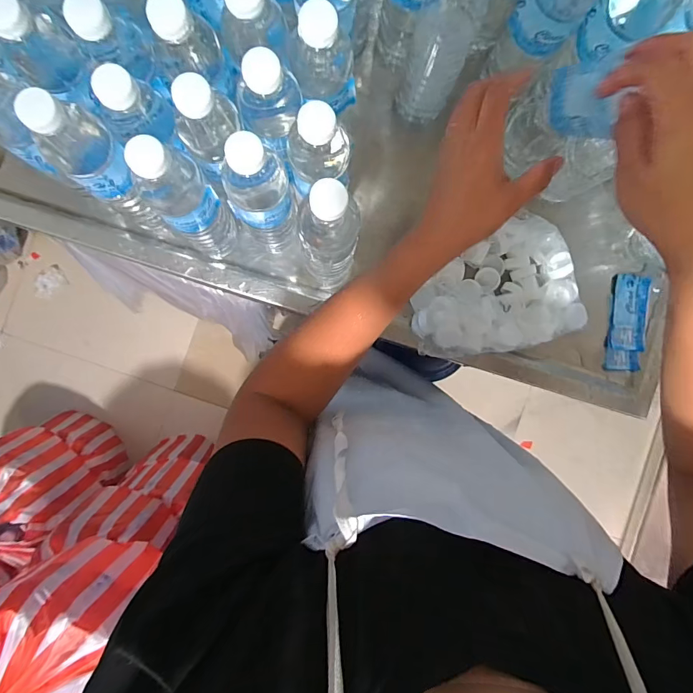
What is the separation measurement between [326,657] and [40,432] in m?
1.303

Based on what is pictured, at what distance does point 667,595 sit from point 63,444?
4.577 ft

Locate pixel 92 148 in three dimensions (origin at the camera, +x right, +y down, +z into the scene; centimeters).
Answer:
(-24.8, -19.3, 38.6)

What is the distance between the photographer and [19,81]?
350mm

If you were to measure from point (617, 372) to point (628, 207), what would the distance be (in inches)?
13.38

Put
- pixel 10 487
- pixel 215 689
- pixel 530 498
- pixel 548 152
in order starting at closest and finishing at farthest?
pixel 215 689 → pixel 530 498 → pixel 548 152 → pixel 10 487

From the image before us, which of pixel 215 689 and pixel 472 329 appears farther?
pixel 472 329

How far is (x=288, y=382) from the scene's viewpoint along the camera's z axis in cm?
37.4

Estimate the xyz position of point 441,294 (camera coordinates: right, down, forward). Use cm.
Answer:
(12.1, -6.5, 50.2)

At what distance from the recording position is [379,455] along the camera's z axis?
1.038 ft

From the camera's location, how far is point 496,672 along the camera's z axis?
0.622ft

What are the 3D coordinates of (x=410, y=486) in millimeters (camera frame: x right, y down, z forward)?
(44, 96, 272)

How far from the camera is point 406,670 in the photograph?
18.3 cm

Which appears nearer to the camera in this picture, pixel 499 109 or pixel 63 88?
pixel 499 109

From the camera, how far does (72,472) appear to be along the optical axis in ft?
3.667

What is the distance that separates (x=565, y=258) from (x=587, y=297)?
0.263 ft

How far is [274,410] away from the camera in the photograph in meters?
0.369

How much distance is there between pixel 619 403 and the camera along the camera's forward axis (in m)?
0.535

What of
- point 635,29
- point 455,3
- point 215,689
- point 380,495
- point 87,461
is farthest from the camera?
point 87,461

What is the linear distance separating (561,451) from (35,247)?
2015mm

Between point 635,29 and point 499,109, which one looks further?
point 635,29

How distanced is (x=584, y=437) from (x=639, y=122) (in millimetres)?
1392

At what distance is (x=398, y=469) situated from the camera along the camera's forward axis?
0.295 m
